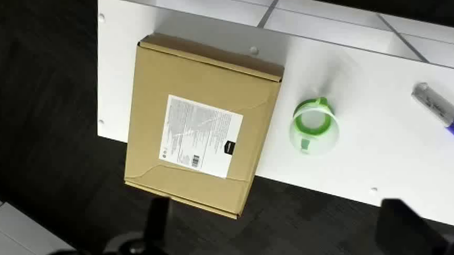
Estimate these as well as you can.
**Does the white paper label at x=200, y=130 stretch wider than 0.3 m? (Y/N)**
N

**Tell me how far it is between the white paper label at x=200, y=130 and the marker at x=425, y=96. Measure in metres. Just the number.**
0.397

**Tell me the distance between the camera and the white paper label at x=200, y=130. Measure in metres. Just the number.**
0.710

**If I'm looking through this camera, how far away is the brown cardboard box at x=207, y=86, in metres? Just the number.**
0.664

